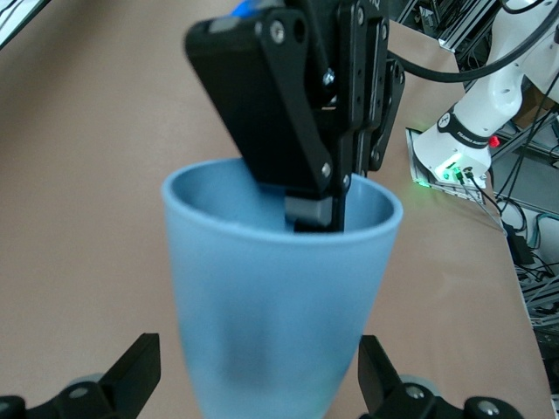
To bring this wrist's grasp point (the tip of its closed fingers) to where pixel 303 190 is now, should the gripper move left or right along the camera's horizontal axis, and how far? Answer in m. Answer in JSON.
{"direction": "right", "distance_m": 0.021}

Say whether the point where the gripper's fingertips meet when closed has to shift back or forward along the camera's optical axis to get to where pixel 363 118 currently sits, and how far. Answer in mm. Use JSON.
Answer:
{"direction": "forward", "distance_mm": 19}

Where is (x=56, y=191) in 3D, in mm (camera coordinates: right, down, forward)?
(-374, -36, 556)

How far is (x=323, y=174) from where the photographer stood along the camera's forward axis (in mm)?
161

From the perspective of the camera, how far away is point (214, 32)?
126mm

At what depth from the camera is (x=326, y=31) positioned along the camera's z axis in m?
0.153

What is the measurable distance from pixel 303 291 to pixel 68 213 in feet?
1.797

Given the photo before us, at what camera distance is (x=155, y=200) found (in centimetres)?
60.4

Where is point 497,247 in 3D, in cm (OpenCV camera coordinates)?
(52.9, 8.4, 82.6)

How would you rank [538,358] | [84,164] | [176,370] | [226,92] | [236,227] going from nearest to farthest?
[236,227] < [226,92] < [176,370] < [84,164] < [538,358]

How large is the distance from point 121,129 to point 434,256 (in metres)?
0.706

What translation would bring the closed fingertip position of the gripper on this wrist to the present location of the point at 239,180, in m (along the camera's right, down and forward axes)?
(-0.013, -0.080, 0.018)

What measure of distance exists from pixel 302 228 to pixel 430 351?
0.572m

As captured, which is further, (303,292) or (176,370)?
(176,370)

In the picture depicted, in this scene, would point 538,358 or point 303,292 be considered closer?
point 303,292

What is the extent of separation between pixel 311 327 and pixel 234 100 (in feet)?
0.323

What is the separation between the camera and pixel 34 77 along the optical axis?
2.149 ft

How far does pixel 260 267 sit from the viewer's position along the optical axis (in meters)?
0.123

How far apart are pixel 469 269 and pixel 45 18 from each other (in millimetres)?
1095

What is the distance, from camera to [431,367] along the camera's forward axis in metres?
0.608

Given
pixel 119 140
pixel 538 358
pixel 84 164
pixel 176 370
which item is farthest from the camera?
pixel 538 358

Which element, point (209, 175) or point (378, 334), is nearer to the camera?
point (209, 175)

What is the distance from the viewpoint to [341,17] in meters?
0.155

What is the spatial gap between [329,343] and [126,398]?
80 mm

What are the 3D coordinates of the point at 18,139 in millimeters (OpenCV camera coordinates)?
(-457, -129, 581)

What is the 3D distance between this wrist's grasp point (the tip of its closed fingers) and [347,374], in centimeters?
45.8

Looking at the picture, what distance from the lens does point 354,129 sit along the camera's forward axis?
17.1 cm
